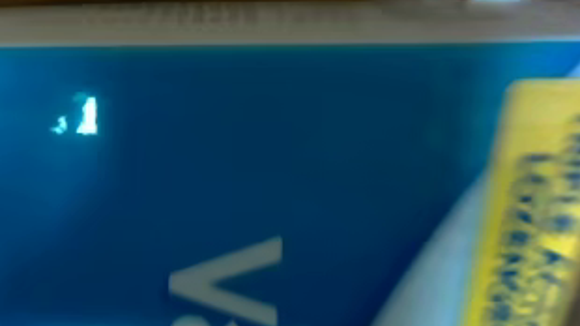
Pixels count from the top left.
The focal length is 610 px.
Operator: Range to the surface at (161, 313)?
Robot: Approximately 60 millimeters
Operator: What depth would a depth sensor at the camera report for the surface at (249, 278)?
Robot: Approximately 60 millimeters
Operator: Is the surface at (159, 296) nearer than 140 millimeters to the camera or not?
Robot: Yep
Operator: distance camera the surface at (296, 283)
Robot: Approximately 61 millimeters
